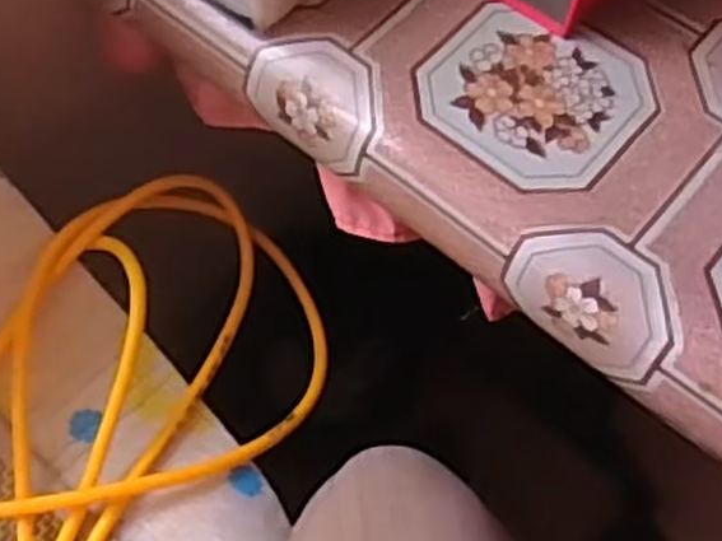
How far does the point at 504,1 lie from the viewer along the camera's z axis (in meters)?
0.471

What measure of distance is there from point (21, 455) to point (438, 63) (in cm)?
28.9

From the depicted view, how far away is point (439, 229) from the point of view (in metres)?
0.443

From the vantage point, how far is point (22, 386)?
20.26 inches

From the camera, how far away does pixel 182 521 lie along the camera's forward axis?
51.4cm

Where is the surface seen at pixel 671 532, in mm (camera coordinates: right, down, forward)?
(293, 247, 961)

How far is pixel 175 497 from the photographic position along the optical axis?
1.735 ft

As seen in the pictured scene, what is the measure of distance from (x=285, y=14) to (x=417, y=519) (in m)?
0.242

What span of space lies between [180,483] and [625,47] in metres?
0.313

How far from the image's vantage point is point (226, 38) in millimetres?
472

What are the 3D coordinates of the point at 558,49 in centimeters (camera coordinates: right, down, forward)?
(9.0, -10.2, 45.7)

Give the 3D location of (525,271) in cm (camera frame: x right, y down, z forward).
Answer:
(6.9, 0.0, 42.2)

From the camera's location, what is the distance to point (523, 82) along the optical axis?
1.478 feet

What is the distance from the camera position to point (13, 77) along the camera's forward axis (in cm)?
65.4

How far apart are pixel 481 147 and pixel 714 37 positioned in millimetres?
123

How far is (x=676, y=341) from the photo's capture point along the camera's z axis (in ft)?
1.292
